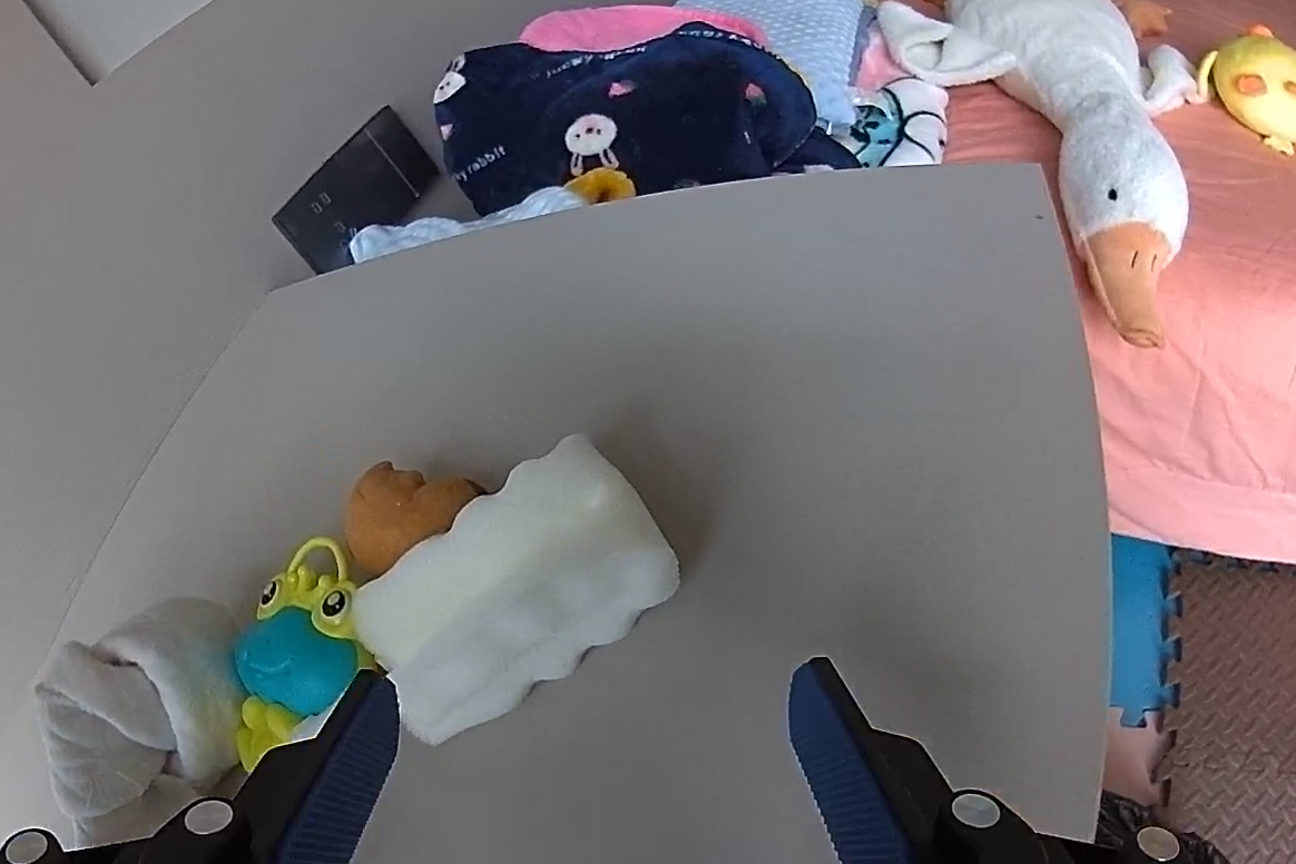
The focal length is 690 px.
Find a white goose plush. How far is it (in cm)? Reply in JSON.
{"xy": [1071, 77], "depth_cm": 50.8}
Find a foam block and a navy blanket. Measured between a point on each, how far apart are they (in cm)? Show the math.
Foam block: at (514, 588), depth ≈ 15.9 cm
Navy blanket: at (615, 123), depth ≈ 43.2 cm
Gap in the image plane ≈ 29.0 cm
Depth gap = 43.2 - 15.9 = 27.3 cm
Total distance = √(gap in the image plane² + depth gap²) = √(29.0² + 27.3²) = 39.8 cm
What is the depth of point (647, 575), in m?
0.157
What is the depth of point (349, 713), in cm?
9.9
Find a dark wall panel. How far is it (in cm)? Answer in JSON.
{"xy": [354, 188], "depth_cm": 50.5}
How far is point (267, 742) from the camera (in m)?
0.182
